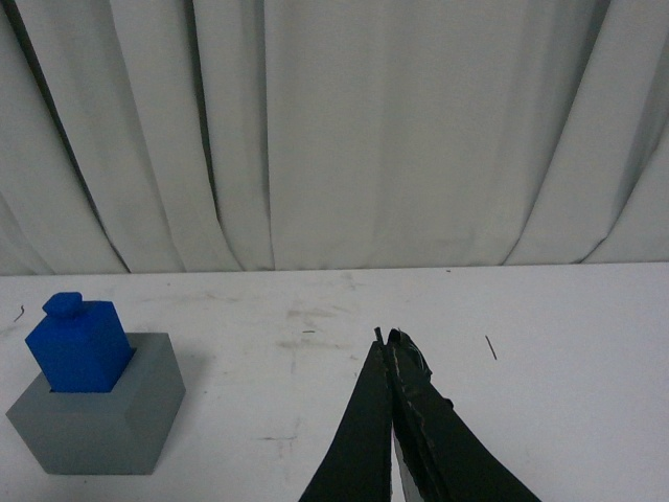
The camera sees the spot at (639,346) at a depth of 0.47 metres.
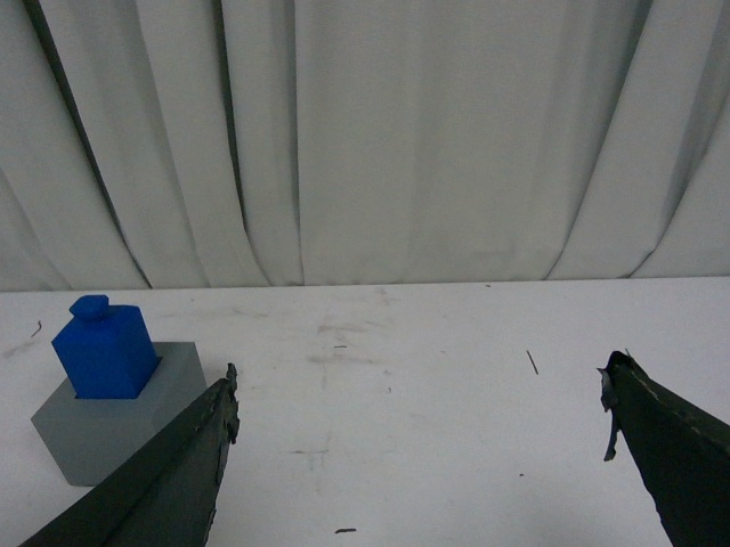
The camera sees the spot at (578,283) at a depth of 0.63 metres.
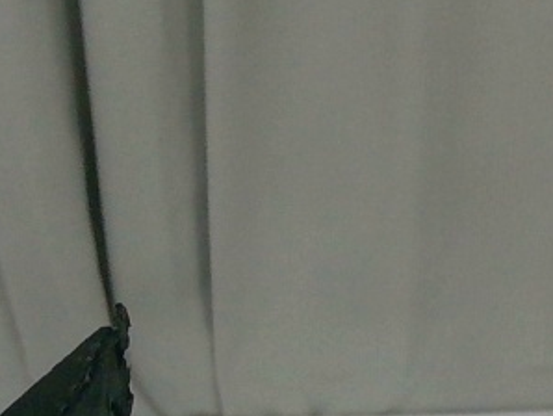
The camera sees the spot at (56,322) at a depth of 0.51 metres.
